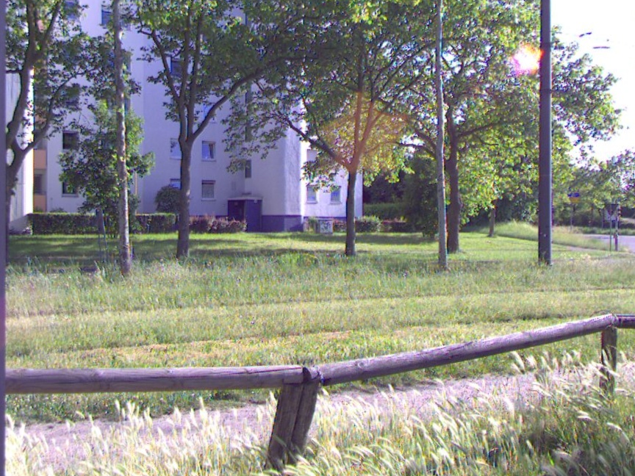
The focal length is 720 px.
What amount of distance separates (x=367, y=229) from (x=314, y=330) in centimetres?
4032

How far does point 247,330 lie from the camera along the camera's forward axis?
8.73 meters

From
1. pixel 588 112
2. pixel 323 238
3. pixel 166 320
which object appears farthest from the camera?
pixel 323 238

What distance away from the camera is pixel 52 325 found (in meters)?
8.16

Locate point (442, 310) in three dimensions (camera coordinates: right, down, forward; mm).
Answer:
(1765, 1002, 10785)

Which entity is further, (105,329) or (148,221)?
(148,221)

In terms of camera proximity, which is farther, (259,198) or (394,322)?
(259,198)

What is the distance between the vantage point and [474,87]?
3328 centimetres

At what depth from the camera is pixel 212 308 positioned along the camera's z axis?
9724 mm

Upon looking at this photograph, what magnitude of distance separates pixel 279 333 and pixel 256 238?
28.2 metres

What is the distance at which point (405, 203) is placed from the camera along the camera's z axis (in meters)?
50.1

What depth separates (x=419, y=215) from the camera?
51.0 meters

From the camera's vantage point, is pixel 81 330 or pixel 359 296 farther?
pixel 359 296

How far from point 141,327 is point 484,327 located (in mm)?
4179

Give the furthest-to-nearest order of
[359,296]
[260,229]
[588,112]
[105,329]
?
[260,229] > [588,112] > [359,296] > [105,329]

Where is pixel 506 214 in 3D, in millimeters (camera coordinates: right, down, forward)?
(17321, -2098, 69864)

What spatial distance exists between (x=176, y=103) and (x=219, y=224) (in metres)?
22.8

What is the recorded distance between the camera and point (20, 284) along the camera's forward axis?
1125 centimetres

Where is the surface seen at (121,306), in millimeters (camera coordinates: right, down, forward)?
(-2890, 984, 10444)

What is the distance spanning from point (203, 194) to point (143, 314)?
145 feet

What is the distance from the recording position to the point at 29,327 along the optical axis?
308 inches

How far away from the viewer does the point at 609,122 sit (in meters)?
33.7

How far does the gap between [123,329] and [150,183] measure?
42.3 meters
